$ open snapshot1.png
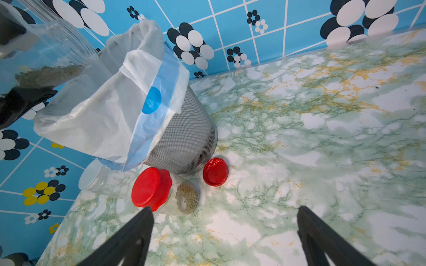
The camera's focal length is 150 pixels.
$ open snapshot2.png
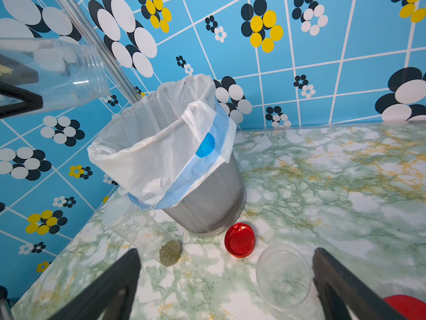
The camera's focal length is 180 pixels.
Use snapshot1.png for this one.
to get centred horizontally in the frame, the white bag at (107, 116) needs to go right.
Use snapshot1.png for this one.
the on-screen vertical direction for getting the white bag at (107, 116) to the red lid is down
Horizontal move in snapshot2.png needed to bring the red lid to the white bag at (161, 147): left.
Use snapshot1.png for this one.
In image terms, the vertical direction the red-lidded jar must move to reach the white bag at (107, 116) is up.
